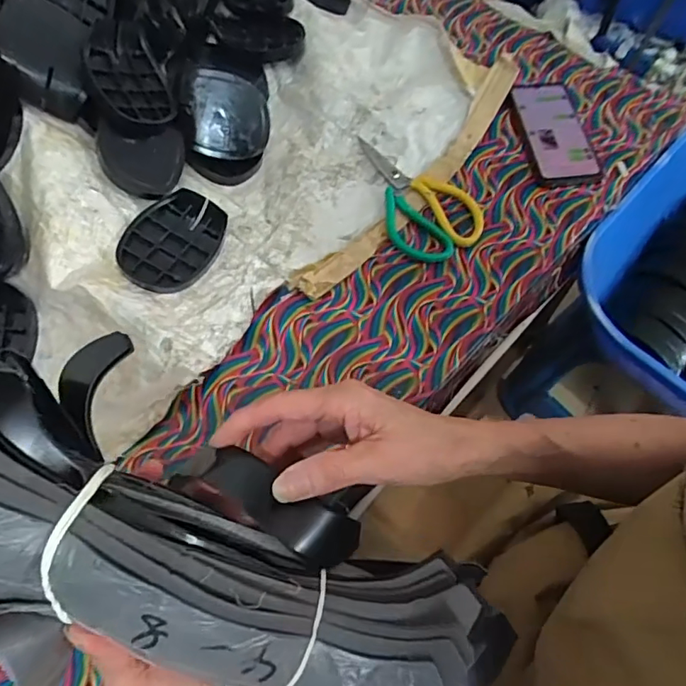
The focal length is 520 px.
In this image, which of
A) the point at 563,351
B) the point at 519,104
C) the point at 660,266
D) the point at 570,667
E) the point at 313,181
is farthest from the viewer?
the point at 563,351

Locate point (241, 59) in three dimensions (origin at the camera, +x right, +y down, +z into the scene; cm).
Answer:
(-12.4, -34.5, 63.7)

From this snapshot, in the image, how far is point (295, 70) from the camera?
663mm

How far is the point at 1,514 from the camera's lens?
0.227m

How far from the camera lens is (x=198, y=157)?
605mm

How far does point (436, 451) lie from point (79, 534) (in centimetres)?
18.8

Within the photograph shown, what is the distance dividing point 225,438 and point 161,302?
0.276 metres

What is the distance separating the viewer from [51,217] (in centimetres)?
52.4

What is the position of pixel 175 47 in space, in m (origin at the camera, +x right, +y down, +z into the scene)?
(-0.203, -0.358, 0.635)

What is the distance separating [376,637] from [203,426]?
286 millimetres

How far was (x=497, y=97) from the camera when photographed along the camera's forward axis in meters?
0.686

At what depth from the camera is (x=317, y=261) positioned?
57.7 centimetres

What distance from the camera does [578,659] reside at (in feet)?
0.919

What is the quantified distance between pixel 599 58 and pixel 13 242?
2.631 ft

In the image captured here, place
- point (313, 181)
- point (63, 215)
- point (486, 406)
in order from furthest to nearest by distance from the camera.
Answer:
1. point (486, 406)
2. point (313, 181)
3. point (63, 215)

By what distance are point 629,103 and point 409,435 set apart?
0.656 metres

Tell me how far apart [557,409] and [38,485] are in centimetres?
105.1

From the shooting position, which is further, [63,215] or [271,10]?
[271,10]

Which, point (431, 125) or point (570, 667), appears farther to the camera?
point (431, 125)

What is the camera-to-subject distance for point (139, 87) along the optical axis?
584mm

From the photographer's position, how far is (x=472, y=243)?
0.589 metres

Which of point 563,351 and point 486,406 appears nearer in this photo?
point 563,351

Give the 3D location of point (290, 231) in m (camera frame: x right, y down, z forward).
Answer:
(-0.059, -0.126, 0.591)
